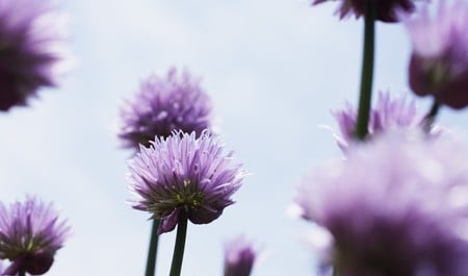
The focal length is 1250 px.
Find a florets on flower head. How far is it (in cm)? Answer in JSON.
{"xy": [184, 178], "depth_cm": 34.1}
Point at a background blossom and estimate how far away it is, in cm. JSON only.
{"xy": [164, 109], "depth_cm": 48.5}
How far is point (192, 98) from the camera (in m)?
0.497
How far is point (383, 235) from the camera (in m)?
0.214
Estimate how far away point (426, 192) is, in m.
0.211
